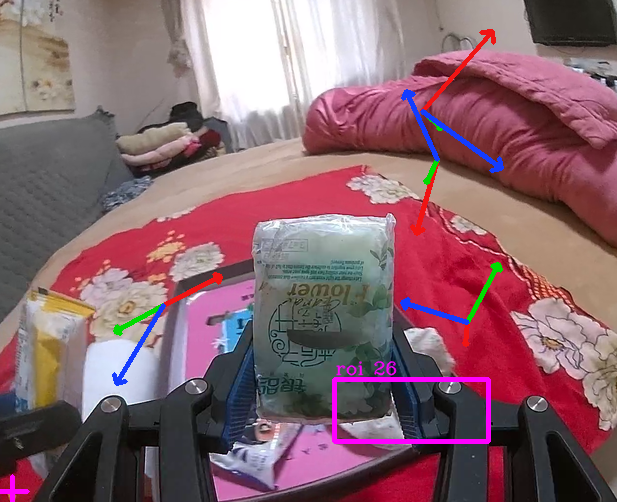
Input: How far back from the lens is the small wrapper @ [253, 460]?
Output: 0.16 metres.
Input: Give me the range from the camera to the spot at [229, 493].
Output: 0.15 metres.
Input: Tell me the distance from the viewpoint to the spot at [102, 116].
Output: 1.53 metres.
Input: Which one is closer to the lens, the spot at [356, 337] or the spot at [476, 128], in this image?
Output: The spot at [356, 337].
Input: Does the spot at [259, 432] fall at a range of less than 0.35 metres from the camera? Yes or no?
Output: Yes.
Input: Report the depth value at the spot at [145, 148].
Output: 1.72 metres.
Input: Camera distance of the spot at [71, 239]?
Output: 0.96 metres.
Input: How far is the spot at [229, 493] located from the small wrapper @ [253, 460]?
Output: 0.04 metres.
